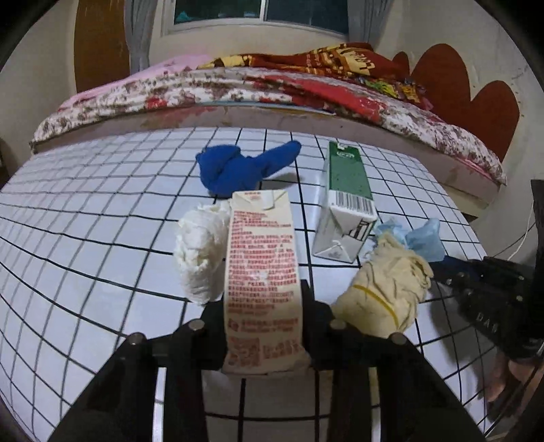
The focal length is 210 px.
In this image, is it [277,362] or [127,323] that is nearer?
[277,362]

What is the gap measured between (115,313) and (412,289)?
208mm

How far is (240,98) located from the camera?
1.205 feet

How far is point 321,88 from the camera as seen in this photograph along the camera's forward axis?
1.222ft

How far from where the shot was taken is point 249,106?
0.374 meters

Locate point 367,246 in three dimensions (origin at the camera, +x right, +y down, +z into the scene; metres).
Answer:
(0.096, 0.014, 0.179)

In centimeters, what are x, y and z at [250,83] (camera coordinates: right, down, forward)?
(-3.3, -30.8, 35.3)

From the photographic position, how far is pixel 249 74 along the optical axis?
13.44 inches

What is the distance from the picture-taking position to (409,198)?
0.805ft

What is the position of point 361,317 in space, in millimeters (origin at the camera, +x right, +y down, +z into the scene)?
(55, 49, 103)

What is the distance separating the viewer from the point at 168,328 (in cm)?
11.9

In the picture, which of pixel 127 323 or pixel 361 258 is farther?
pixel 361 258

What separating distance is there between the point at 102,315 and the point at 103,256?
59 mm

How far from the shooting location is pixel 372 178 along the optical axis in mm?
268

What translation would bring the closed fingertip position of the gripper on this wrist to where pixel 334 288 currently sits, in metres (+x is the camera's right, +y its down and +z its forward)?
(0.052, 0.009, 0.019)

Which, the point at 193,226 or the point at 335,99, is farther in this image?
the point at 335,99

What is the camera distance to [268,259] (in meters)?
0.101

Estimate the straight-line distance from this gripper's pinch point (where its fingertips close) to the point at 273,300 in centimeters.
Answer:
4.3

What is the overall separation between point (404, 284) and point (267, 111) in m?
0.400

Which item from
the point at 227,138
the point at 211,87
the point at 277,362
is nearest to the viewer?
the point at 277,362

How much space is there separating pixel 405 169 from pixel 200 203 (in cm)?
35.5

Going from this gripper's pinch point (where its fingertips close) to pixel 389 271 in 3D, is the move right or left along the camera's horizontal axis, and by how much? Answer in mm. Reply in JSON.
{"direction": "right", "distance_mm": 79}

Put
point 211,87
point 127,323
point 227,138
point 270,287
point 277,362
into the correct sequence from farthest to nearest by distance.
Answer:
point 211,87
point 227,138
point 127,323
point 270,287
point 277,362

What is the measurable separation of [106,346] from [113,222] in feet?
0.424

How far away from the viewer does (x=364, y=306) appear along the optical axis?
107 mm

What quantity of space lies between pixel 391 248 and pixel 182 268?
14.2cm

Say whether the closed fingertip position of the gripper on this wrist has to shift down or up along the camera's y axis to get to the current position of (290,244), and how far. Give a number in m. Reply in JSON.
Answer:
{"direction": "up", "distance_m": 0.028}
